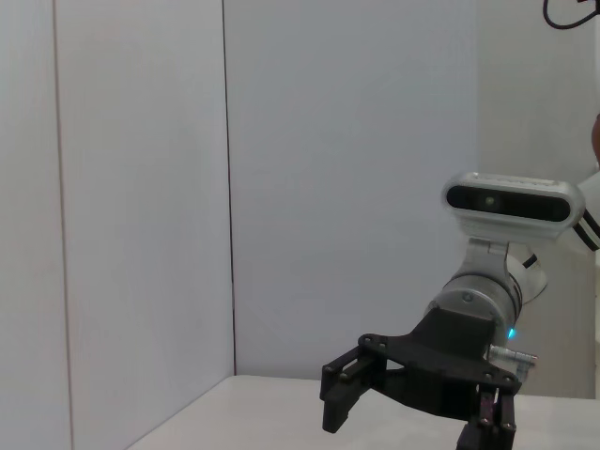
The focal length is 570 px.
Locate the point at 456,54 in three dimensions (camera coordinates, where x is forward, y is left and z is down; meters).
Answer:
(0.845, -0.229, -0.249)

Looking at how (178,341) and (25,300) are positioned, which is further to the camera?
(178,341)

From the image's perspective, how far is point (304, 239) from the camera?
3.018ft

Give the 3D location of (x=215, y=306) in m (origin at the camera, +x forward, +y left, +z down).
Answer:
(0.887, 0.131, 0.127)

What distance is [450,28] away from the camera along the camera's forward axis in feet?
2.768

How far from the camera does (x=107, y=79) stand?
0.645m

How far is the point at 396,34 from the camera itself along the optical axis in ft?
2.819

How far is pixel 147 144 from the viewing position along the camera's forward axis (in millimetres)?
719

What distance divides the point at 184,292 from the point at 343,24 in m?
0.466

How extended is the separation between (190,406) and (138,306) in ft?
0.663

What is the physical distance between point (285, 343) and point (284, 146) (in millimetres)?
323

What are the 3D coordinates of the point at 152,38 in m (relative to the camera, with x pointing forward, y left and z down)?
(0.730, 0.187, -0.236)

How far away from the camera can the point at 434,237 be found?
87.0cm

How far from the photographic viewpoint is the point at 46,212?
556mm

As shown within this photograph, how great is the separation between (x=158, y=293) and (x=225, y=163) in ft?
0.884

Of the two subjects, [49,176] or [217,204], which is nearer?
[49,176]

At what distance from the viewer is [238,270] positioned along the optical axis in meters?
0.948

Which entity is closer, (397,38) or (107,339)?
(107,339)

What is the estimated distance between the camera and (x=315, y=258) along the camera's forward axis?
91.8 cm

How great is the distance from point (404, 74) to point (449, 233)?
0.812 ft

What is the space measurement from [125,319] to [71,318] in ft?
0.294
